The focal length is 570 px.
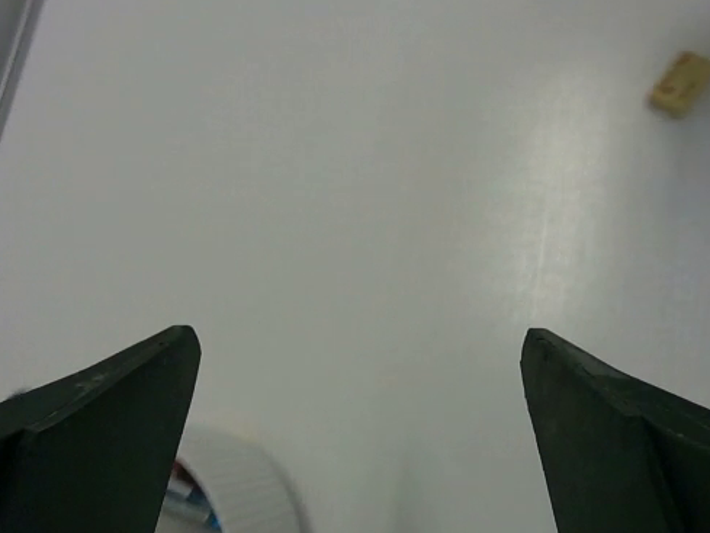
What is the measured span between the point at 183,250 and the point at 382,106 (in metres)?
0.175

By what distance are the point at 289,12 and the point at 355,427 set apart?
30.5 centimetres

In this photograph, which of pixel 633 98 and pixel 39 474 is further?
pixel 633 98

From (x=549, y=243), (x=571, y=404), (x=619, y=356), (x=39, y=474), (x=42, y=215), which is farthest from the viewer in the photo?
(x=42, y=215)

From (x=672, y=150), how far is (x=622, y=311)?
0.097 metres

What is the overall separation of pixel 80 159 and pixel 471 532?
40.8 centimetres

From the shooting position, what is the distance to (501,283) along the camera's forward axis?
0.331m

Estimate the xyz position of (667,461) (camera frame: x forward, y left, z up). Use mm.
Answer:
(73, -42, -26)

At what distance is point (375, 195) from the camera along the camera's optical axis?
37.2cm

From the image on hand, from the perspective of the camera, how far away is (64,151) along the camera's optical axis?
483mm

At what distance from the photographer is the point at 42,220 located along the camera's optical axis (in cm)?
47.5

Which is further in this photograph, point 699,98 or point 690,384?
point 699,98

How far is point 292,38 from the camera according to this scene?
42.4 centimetres

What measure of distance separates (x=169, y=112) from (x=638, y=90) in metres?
0.336

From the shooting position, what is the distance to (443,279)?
13.52 inches

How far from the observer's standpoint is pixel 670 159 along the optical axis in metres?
0.312

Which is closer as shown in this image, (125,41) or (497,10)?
(497,10)

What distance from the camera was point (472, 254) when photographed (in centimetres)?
34.0

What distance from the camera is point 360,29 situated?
404 mm

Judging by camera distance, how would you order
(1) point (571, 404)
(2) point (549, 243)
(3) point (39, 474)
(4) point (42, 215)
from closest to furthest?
(3) point (39, 474)
(1) point (571, 404)
(2) point (549, 243)
(4) point (42, 215)

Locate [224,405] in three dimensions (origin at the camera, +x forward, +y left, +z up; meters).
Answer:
(0.377, 0.086, -0.093)

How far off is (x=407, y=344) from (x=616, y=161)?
0.162 meters

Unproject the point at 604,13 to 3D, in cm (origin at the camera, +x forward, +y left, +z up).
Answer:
(34.4, -15.4, 15.6)
